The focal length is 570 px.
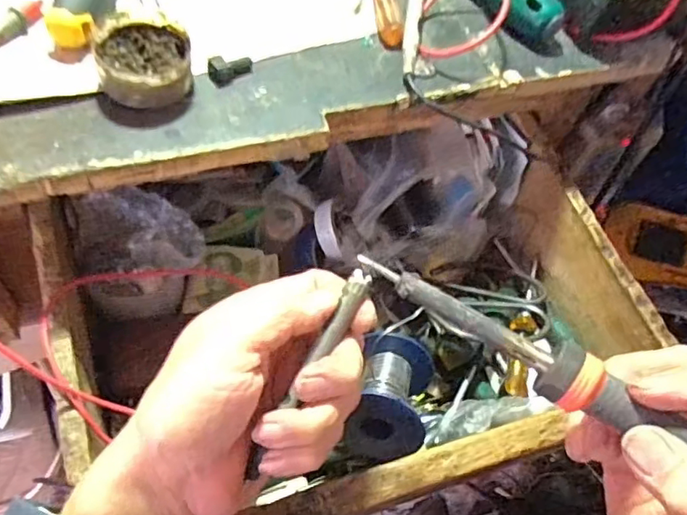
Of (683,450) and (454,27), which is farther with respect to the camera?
(454,27)

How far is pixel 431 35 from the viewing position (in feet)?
1.331

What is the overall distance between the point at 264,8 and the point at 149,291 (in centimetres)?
21.5

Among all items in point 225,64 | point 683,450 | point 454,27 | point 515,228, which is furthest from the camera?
point 515,228

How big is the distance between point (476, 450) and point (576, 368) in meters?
0.121

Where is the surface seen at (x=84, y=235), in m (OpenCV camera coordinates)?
(-0.199, -0.017, 0.422)

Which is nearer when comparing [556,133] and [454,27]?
[454,27]

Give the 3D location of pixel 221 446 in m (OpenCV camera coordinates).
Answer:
(-0.053, 0.082, 0.239)

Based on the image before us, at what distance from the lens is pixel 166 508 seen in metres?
0.239

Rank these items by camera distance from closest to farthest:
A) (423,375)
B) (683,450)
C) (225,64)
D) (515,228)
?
(683,450)
(225,64)
(423,375)
(515,228)

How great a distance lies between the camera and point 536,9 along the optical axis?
399 millimetres

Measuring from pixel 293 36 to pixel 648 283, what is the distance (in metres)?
0.592

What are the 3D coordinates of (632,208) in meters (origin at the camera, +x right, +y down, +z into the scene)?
(0.365, -0.060, 0.777)

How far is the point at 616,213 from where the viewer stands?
781 millimetres

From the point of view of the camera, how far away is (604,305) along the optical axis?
444 millimetres

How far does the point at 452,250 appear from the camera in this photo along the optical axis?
497 millimetres

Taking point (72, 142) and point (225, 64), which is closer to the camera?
point (72, 142)

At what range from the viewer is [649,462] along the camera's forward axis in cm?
23.0

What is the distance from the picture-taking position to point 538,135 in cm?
48.3

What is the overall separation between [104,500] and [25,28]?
282mm

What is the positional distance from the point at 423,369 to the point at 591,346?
13.1 centimetres

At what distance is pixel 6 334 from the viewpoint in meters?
0.423

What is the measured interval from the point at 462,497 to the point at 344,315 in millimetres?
818
